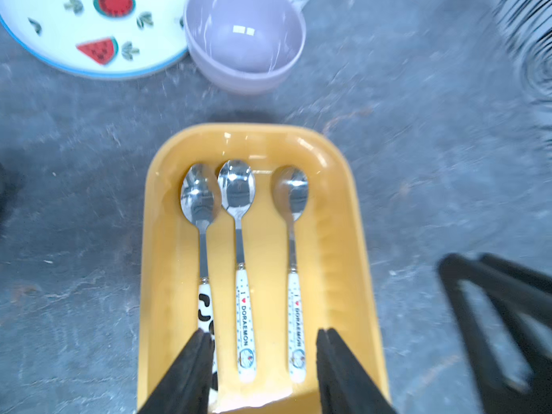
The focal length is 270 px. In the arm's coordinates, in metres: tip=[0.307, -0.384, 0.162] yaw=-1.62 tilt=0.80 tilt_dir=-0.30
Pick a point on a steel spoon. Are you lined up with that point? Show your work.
Steel spoon: at (200, 193)
Spot straight below the gripper: (221, 302)
Error right in the picture ≈ -0.023 m
Error up in the picture ≈ 0.088 m
Picture right, in the arm's axes = (cos(yaw), sin(yaw)) = (cos(-1.62), sin(-1.62)) = (-0.049, -0.999)
Picture up, in the arm's axes = (-sin(yaw), cos(yaw)) = (0.999, -0.049)
Move = error right × picture right + error up × picture up = -0.023 × (-0.049, -0.999) + 0.088 × (0.999, -0.049) = (0.089, 0.019) m
Goal = tip + move = (0.307, -0.384) + (0.089, 0.019) = (0.396, -0.365) m
Distance to move = √(0.089² + 0.019²) = 0.091 m
Lined up (within 0.02 m)? 0.091 ≥ 0.02, so no
